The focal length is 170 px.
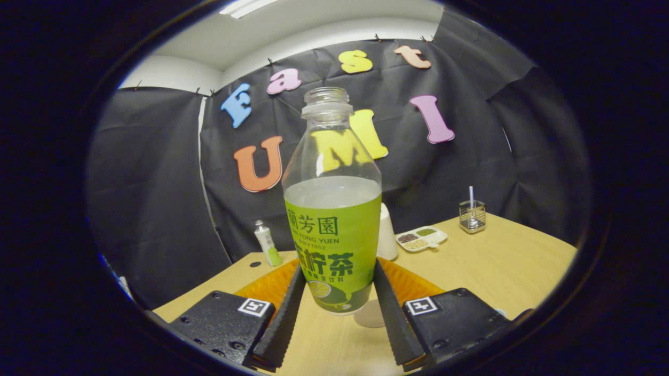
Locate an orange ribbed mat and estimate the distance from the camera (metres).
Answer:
(267, 286), 0.091 metres

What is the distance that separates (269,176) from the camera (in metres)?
0.778

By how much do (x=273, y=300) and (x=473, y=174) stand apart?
3.068 feet

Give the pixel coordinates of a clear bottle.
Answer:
(333, 209)

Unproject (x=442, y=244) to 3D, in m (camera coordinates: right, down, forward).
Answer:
(0.335, 0.199, 0.423)

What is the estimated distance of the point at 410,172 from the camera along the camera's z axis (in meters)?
0.691

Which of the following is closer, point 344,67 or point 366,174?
point 366,174

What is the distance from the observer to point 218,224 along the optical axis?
79.5 centimetres

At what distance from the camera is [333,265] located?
97mm

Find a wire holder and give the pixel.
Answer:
[471,216]

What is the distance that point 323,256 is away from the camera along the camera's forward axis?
0.315 ft

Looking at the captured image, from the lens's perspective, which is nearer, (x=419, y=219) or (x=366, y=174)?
(x=366, y=174)

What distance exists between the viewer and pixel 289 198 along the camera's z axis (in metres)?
0.096

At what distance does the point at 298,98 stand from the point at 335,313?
0.935 metres

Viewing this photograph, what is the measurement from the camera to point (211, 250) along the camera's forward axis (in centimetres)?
70.2

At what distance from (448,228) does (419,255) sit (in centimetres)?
21.5

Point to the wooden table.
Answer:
(505,268)

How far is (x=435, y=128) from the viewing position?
0.666 m

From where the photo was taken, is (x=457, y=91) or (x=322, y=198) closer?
(x=322, y=198)

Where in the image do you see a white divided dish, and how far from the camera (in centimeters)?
[421,237], 49.7 centimeters

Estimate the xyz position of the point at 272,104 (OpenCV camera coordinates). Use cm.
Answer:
(-33.6, -51.5, 77.2)

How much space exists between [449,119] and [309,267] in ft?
3.050

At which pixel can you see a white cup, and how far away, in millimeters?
[387,235], 418 millimeters
